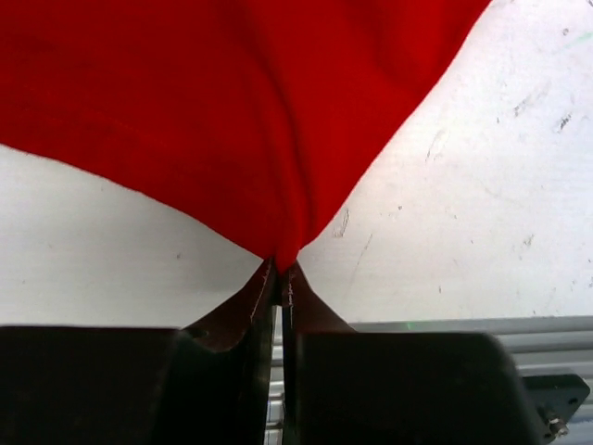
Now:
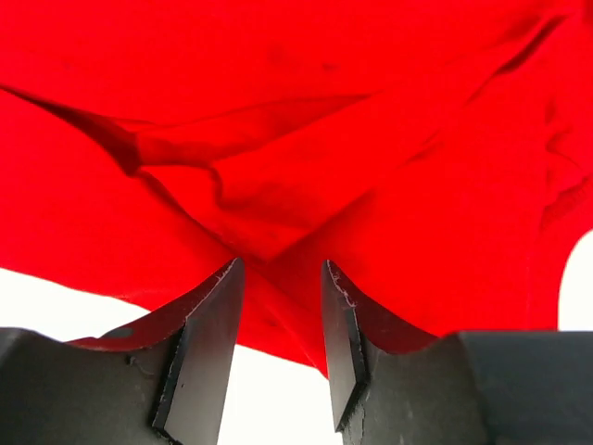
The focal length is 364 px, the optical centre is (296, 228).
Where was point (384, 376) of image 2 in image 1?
on the gripper
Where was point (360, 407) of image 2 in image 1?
on the gripper
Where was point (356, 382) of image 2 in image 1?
on the gripper
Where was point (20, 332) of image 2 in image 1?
on the gripper
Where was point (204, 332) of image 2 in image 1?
on the gripper
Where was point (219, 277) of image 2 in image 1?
on the gripper
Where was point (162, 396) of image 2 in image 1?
on the gripper
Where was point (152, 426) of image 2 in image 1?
on the gripper
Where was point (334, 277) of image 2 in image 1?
on the gripper
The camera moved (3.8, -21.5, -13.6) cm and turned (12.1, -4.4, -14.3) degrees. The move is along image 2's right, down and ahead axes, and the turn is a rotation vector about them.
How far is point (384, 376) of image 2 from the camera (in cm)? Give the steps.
Same point in image 1: it moves with the camera, so can't triangulate
Depth ≈ 4.7 cm
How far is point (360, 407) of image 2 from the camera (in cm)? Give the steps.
Same point in image 1: it moves with the camera, so can't triangulate
Depth ≈ 6.0 cm
